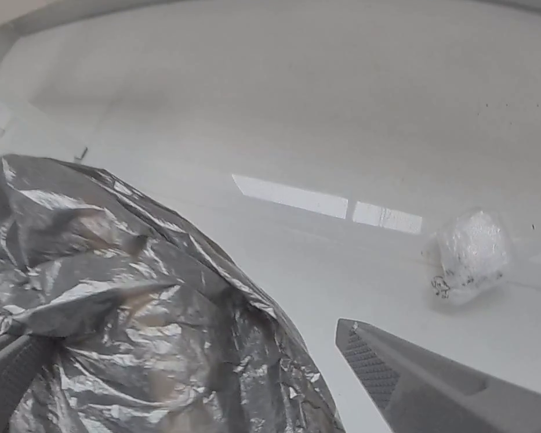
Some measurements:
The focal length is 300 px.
Input: Of the two, the point at (42,74) and the point at (202,136), which is closest to the camera?
Output: The point at (202,136)
Input: What distance is the point at (370,28) from the camera at? Measure in cm.
Output: 41.8 centimeters
Input: I'd like the distance from the camera to the point at (325,173). Measure in cm.
Output: 36.1 centimeters
Input: Is distance camera to the point at (439,222) smaller than 50 centimeters?
Output: Yes
Input: So which is further, the point at (411,255) or the point at (274,39)?
Output: The point at (274,39)
